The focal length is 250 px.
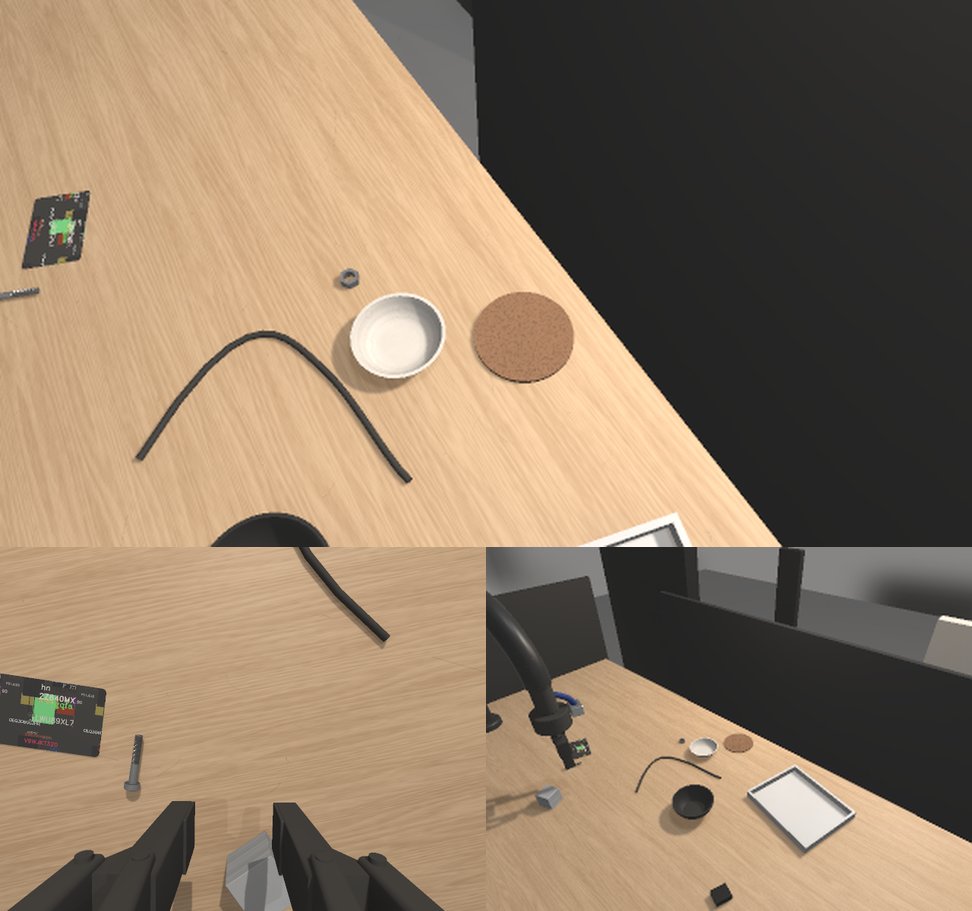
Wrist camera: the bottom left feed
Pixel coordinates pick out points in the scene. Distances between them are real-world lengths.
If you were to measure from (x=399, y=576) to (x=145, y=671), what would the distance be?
0.694ft

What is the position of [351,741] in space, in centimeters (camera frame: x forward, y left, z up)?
(20.5, -8.7, -1.0)

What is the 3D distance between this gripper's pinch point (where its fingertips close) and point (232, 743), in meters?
0.088

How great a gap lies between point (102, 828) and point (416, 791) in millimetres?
258

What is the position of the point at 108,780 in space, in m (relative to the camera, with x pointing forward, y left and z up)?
(0.202, 0.107, -0.041)

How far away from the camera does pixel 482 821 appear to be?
0.213 meters

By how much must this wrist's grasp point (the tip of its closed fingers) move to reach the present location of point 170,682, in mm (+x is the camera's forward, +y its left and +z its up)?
(76, 52, 82)

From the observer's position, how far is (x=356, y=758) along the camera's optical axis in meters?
0.206

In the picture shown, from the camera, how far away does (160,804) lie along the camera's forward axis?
204 mm

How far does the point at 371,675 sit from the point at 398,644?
3.2 centimetres

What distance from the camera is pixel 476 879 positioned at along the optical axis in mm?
216

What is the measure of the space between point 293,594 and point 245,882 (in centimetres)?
21.3

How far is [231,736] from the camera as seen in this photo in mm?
203

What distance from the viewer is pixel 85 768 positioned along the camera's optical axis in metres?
0.201

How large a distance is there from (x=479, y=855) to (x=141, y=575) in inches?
14.02

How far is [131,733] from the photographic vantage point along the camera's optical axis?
200 millimetres

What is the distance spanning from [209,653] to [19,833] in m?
0.208

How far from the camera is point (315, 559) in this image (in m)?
0.190

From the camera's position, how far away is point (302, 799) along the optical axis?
0.680ft

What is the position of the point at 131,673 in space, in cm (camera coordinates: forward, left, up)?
(19.7, 8.7, 4.3)

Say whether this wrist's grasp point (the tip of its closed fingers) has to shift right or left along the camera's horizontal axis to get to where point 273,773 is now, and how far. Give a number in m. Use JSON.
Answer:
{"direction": "right", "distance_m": 0.029}
